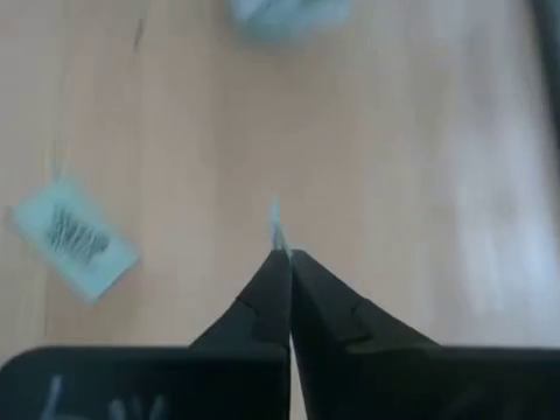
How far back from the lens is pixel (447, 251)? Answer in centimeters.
It's roughly 34.5 centimeters from the lens.
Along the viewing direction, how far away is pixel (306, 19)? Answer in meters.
Roughly 0.263 meters from the viewpoint.
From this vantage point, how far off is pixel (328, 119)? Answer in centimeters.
Pixel (328, 119) sits about 29.9 centimeters away.
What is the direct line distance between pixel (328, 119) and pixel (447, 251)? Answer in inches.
approx 6.2 inches
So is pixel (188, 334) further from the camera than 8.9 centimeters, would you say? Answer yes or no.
yes
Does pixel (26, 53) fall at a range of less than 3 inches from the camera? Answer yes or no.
no
